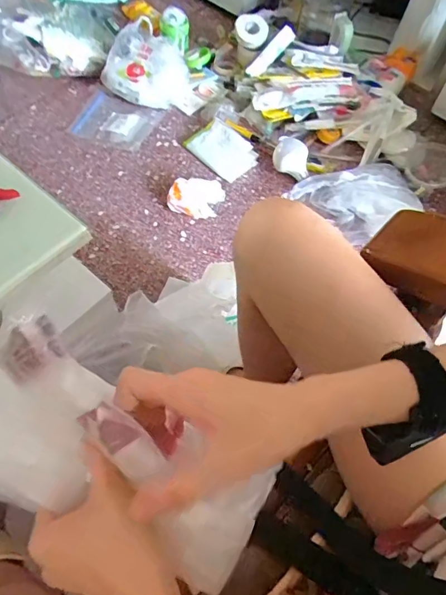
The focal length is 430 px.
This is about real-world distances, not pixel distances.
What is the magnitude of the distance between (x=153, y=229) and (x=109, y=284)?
0.621 feet

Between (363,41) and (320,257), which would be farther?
(363,41)

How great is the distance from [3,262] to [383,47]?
73.99 inches

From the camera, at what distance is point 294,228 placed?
0.414 metres

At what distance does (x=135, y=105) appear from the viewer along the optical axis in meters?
1.340

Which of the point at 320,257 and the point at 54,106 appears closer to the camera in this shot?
the point at 320,257

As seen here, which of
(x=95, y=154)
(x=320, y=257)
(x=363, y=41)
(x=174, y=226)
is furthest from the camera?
(x=363, y=41)

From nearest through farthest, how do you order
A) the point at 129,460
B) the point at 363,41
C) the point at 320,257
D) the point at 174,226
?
the point at 129,460
the point at 320,257
the point at 174,226
the point at 363,41

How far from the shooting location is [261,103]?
1312mm

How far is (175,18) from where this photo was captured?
4.539 feet

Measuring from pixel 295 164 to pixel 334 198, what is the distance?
0.539ft

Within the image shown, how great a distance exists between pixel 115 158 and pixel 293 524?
1069 millimetres

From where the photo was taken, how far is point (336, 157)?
1331 mm

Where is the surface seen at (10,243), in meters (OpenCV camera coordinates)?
(-0.216, -0.055, 0.438)

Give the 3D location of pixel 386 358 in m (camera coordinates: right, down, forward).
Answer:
(0.122, 0.045, 0.323)

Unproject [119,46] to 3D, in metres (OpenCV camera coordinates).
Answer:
(-0.297, -0.721, 1.234)

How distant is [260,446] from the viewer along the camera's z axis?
280 millimetres

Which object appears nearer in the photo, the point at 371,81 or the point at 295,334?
the point at 295,334

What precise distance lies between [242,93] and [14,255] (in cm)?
117.3

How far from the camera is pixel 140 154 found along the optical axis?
1241 mm

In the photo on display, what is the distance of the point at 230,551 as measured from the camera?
0.331m

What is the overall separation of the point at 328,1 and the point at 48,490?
1728 millimetres

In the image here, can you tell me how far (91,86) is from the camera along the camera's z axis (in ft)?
4.628
